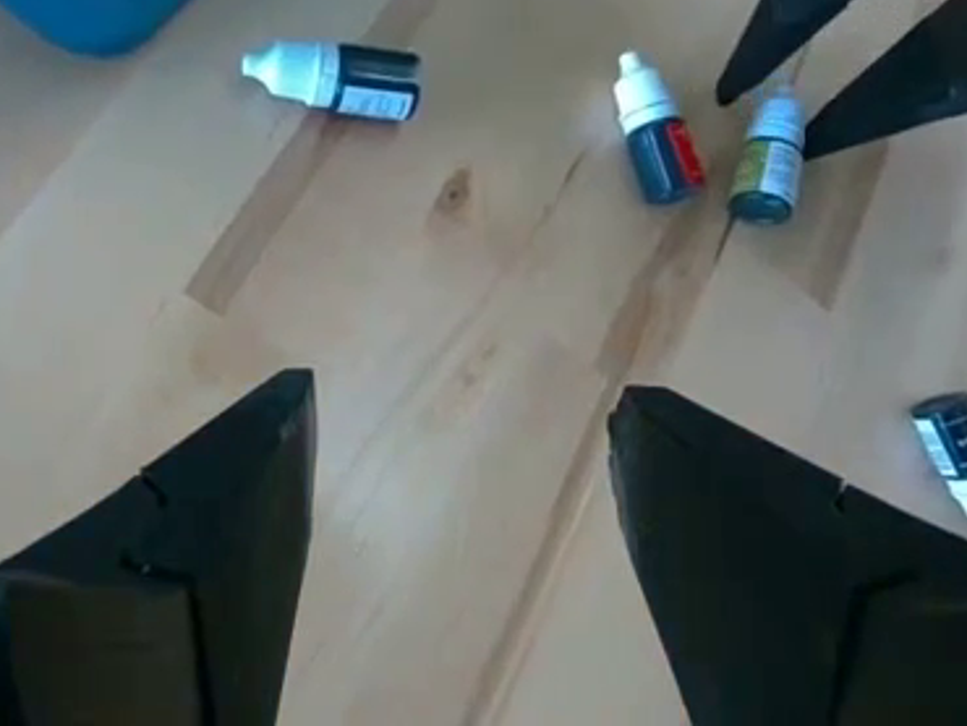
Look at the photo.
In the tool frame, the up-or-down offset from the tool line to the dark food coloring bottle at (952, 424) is 0.082 m down.
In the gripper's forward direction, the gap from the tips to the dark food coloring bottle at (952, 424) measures 0.135 m.
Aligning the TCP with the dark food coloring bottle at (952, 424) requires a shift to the right.
